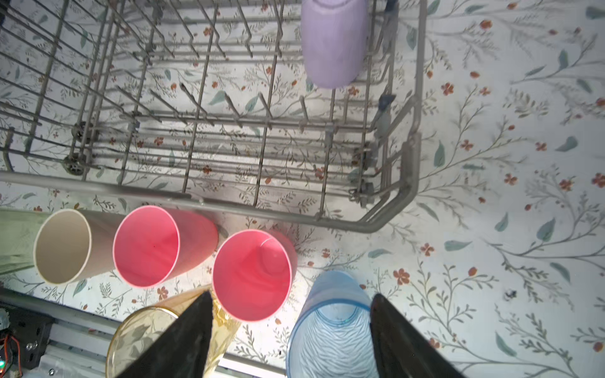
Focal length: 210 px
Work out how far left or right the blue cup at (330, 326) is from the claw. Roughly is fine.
Estimate: 5 centimeters to the right.
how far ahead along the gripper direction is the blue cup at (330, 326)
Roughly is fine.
11 centimeters ahead.
